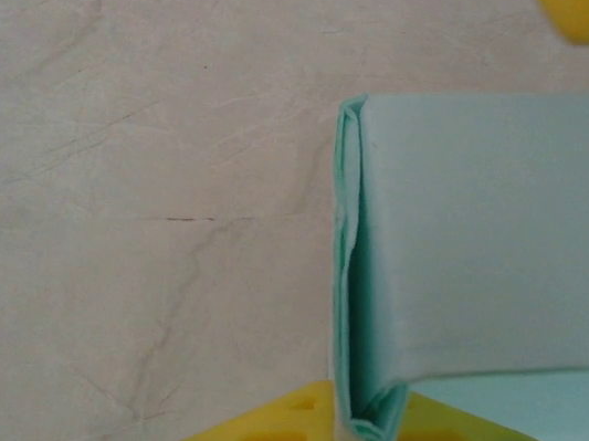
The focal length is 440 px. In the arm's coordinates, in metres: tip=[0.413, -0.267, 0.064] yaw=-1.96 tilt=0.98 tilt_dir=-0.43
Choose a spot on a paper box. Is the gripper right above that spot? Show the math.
Paper box: pixel (529, 241)
Going straight down, the gripper lands at: (349, 405)
Offset right in the picture ≈ 0.014 m
Offset up in the picture ≈ 0.007 m
Picture right, in the arm's axes = (cos(yaw), sin(yaw)) = (cos(-1.96), sin(-1.96)) = (-0.379, -0.925)
Picture up, in the arm's axes = (-sin(yaw), cos(yaw)) = (0.925, -0.379)
Move = offset right × picture right + offset up × picture up = 0.014 × (-0.379, -0.925) + 0.007 × (0.925, -0.379) = (0.001, -0.016) m
New position = tip + move = (0.413, -0.267) + (0.001, -0.016) = (0.414, -0.283) m
Length of the move = √(0.001² + (-0.016)²) = 0.016 m
Lined up (within 0.02 m)? 0.016 < 0.02, so yes
